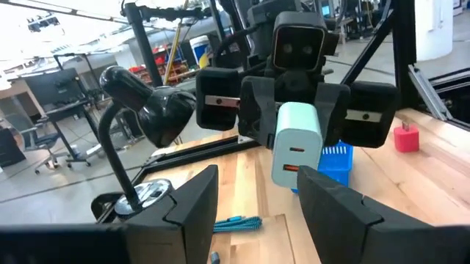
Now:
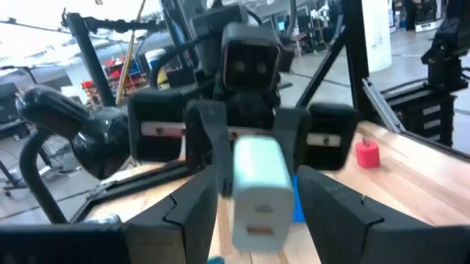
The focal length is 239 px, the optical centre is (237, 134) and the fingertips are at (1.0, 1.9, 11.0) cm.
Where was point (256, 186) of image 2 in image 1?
[292, 128]
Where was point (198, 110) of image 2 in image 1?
[251, 83]
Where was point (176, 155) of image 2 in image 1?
[232, 122]
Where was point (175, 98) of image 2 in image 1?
[233, 75]
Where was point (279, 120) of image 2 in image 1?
[320, 93]
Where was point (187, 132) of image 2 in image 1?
[241, 102]
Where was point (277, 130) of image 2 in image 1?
[318, 101]
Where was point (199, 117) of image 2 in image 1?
[251, 89]
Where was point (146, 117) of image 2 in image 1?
[208, 91]
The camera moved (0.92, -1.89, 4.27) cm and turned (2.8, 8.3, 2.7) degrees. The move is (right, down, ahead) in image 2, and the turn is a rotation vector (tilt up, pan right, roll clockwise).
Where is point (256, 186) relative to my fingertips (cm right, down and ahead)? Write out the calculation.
Match in image 1: (292, 128)
Lens distortion: small
Without the rotation = (292, 128) rotated by (-2.8, -8.3, -2.7) degrees = (256, 138)
Parallax in y = 138 − 186 = -48 px
Pixels from centre = 138 − 134 = 4 px
Depth = (focal length × move down − pixels from centre × move ahead) ÷ parallax = (239 × (-1.89) − 4 × 4.27) ÷ (-48) = (-451.71 − 17.08) ÷ (-48) = -468.79 ÷ (-48) = 9.8 cm
Right of the camera = (x − centre x) × depth ÷ focal length = (256 − 237) × 9.8 ÷ 239 = 0.8 cm
Down from the camera = (y − centre y) × depth ÷ focal length = (186 − 134) × 9.8 ÷ 239 = 2.1 cm
From the fingertips = (right, down, depth) − fingertips = (0.8, 2.1, 9.8) − (1.0, 1.9, 11.0) = (-0.2, 0.2, -1.2) cm
If I closed now, would that point be between the fingertips? yes
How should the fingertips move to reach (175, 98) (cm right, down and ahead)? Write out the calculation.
Match in image 1: (233, 75)
Lens distortion: small
Without the rotation = (233, 75) rotated by (-2.8, -8.3, -2.7) degrees = (196, 88)
Parallax in x = 196 − 175 = 21 px
Pixels from centre = 196 − 237 = -41 px
Depth = (focal length × move right − pixels from centre × move ahead) ÷ parallax = (239 × 0.92 − (-41) × 4.27) ÷ 21 = (219.88 − (-175.07)) ÷ 21 = 394.95 ÷ 21 = 18.8 cm
Right of the camera = (x − centre x) × depth ÷ focal length = (175 − 237) × 18.8 ÷ 239 = -4.9 cm
Down from the camera = (y − centre y) × depth ÷ focal length = (98 − 134) × 18.8 ÷ 239 = -2.8 cm
From the fingertips = (right, down, depth) − fingertips = (-4.9, -2.8, 18.8) − (1.0, 1.9, 11.0) = (-5.9, -4.7, 7.8) cm
If I closed now, would that point be between the fingertips? no
